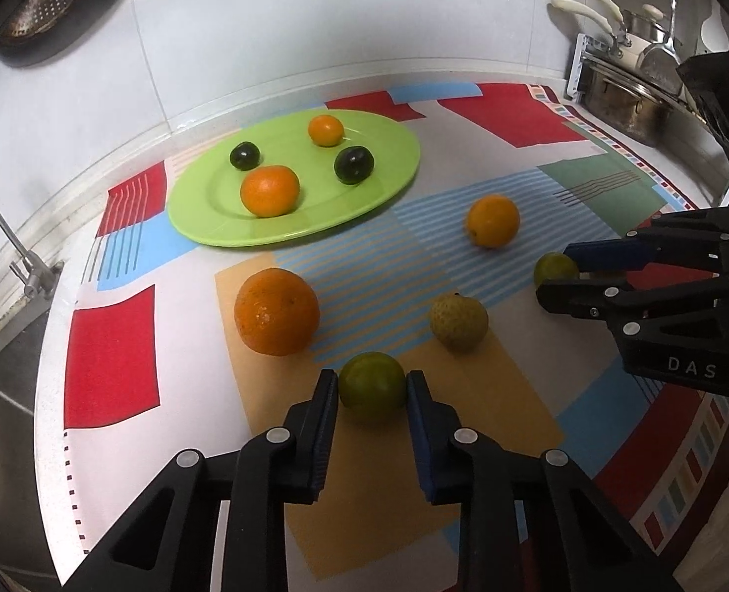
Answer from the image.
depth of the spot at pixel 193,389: 135 mm
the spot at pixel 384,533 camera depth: 94 mm
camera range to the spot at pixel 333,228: 197 mm
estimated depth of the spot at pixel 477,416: 120 mm
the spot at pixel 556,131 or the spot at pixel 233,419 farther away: the spot at pixel 556,131
